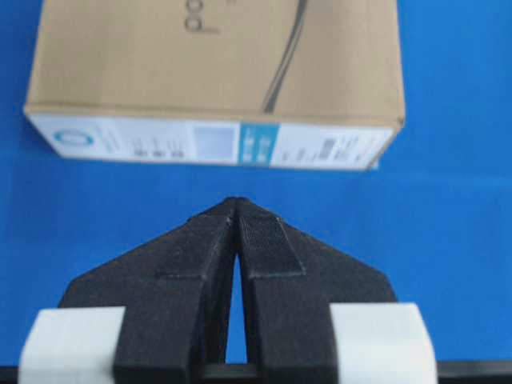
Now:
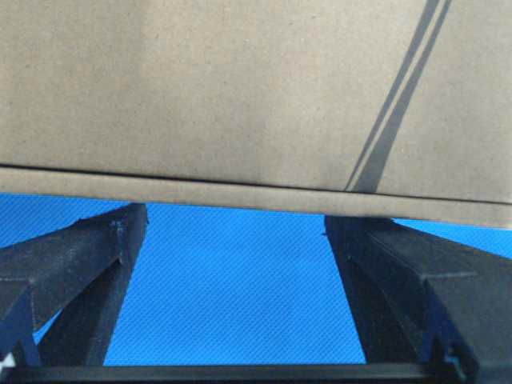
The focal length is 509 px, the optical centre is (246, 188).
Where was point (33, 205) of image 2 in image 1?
[103, 171]
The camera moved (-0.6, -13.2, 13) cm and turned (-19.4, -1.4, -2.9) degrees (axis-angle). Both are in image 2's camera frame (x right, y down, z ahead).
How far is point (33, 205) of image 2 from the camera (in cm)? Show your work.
Match in image 1: (103, 171)
Lens distortion: small
Corrected for the turn = (103, 171) rotated by (19.4, 1.4, 2.9) degrees = (112, -17)
Disparity in y = -17 - 205 = -222 px
Pixels from centre = -17 - 188 = -205 px
Depth = (focal length × move down - pixels from centre × move ahead) / disparity = (509 × (-13.2) - (-205) × 13) / (-222) = (-6718.8 - (-2665)) / (-222) = -4053.8 / (-222) = 18.3 cm
